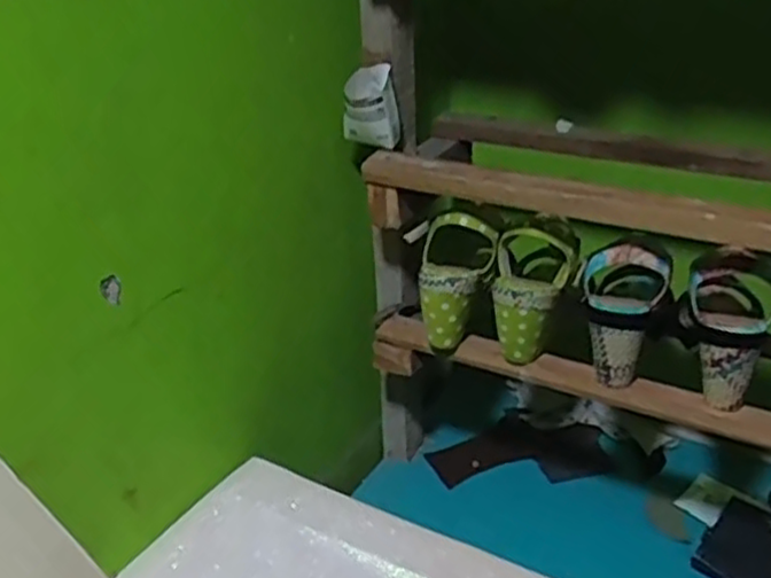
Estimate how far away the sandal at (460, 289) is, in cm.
85.2
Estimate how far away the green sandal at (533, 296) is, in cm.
83.3
